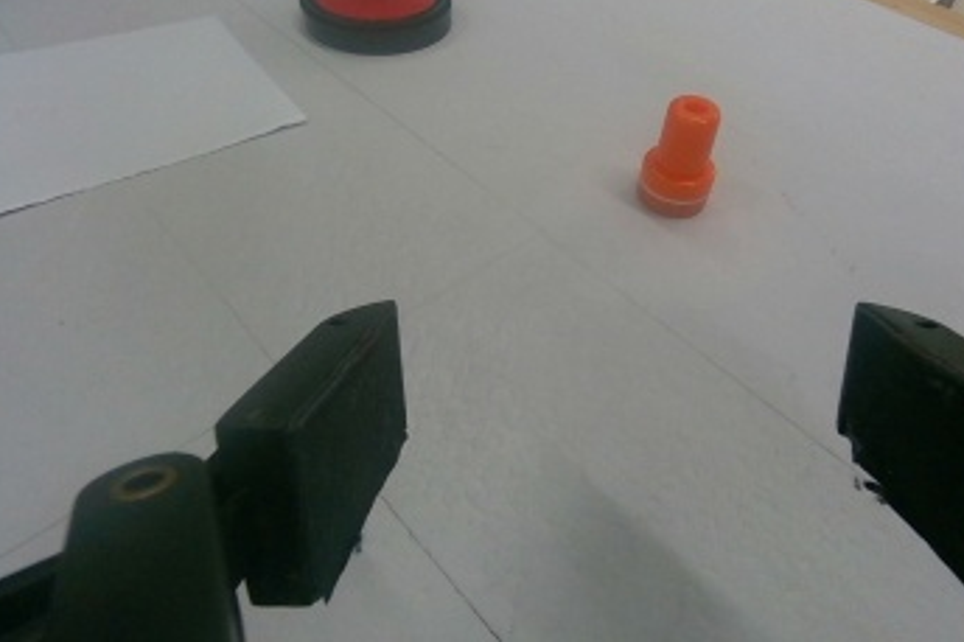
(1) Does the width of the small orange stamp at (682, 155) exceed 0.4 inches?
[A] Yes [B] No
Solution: [A]
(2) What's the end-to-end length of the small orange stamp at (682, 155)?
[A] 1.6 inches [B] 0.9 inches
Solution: [A]
